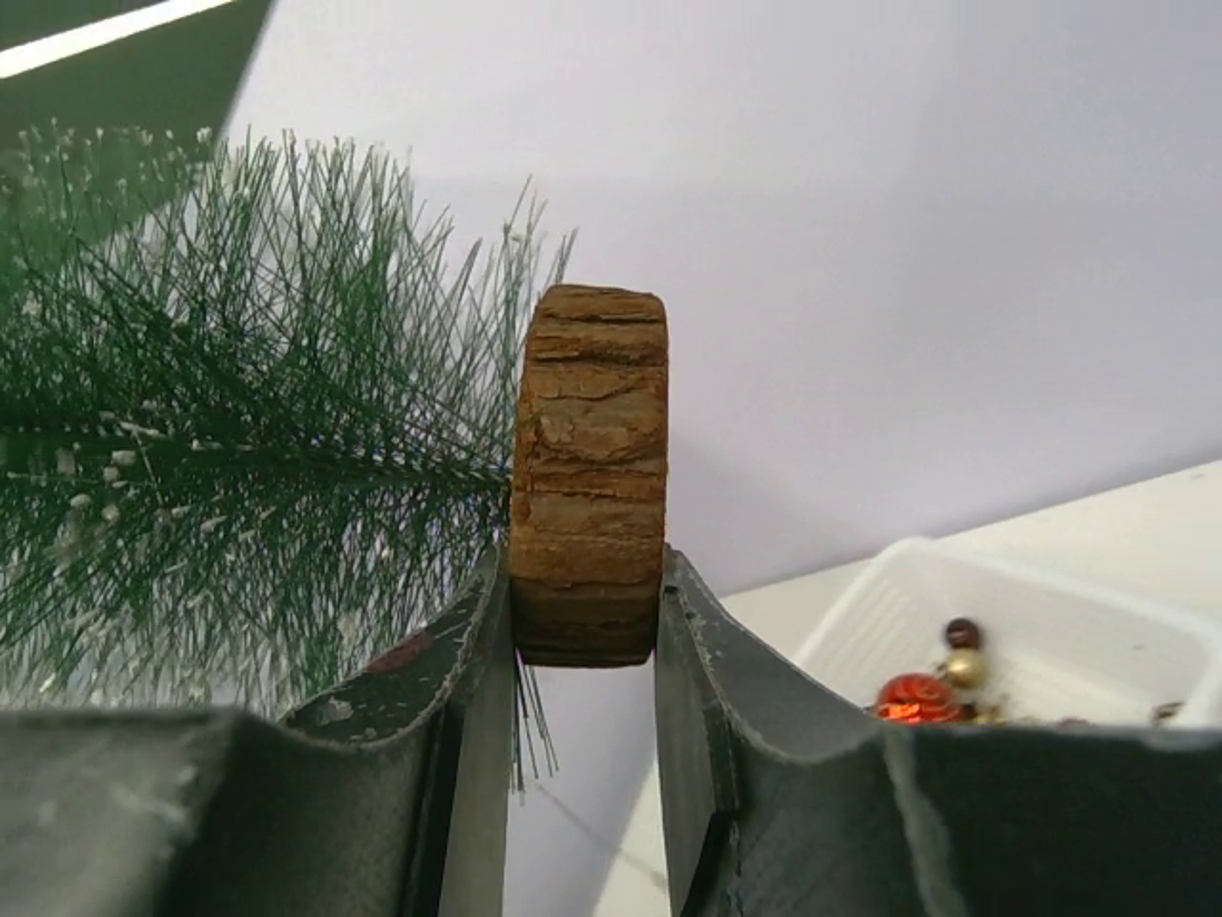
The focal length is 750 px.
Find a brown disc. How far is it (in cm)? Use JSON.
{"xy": [587, 507], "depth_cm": 12.3}
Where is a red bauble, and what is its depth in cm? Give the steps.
Location: (909, 698)
Opposite edges: (879, 697), (955, 697)
Apparent size = 955 − 879 = 76 px
Real size ≈ 6.4 cm
Distance = focal length × real size / apparent size = 750 × 6.4 / 76 = 63.2 cm
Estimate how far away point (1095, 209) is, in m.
0.604
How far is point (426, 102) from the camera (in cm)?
78.4
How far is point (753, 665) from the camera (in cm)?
8.9
